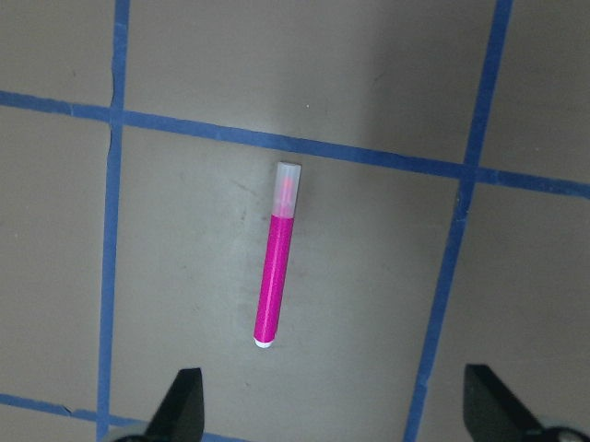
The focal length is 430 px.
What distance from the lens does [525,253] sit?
0.928ft

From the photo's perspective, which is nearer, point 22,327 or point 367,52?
point 367,52

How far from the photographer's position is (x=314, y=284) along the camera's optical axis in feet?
0.981

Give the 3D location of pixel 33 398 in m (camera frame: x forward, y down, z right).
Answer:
(0.346, 0.143, -0.215)

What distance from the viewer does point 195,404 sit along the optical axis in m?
0.135

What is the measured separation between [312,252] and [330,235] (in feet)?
0.059

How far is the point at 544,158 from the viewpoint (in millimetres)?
269

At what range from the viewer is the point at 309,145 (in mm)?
279

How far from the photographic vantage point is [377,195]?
282 millimetres

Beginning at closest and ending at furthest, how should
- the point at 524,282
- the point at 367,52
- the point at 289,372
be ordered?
the point at 367,52
the point at 524,282
the point at 289,372

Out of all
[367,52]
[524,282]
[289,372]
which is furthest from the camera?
[289,372]

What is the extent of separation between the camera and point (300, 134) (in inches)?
10.98

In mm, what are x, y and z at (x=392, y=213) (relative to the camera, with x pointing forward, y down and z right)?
(284, -6, 63)

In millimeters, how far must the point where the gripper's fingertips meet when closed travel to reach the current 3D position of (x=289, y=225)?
134

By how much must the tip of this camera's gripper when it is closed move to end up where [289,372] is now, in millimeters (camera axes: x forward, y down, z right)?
(155, 53, -19)

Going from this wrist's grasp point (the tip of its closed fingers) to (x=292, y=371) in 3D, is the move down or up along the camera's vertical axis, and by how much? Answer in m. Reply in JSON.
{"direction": "down", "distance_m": 0.052}

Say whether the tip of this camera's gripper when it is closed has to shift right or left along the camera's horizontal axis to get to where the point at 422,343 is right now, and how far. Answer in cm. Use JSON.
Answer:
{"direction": "right", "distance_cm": 7.6}

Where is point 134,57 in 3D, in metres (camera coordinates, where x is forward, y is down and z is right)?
(0.281, -0.109, -0.107)

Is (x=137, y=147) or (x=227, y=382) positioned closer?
(x=137, y=147)

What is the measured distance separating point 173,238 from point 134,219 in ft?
0.103

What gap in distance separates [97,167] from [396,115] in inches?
8.13

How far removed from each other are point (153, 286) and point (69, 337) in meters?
0.084

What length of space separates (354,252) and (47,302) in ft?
0.773

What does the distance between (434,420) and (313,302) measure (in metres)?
0.128

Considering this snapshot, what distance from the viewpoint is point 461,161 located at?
10.78 inches

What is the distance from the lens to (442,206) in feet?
0.921

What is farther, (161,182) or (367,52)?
(161,182)
